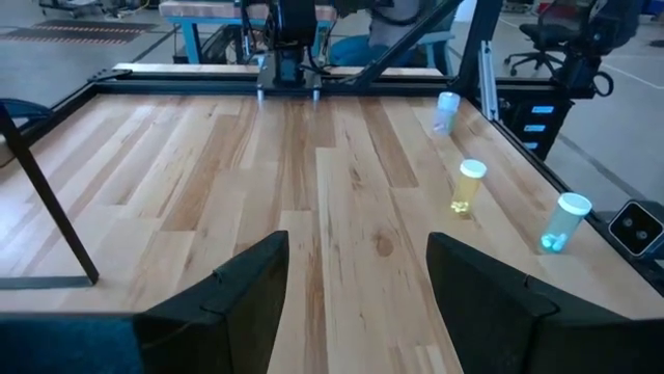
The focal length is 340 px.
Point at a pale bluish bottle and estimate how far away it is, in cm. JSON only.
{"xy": [573, 208], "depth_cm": 31.8}
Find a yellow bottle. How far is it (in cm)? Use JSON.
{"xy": [473, 169], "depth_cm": 36.4}
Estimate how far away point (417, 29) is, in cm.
60.7
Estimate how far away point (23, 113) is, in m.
0.499
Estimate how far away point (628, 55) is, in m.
4.281
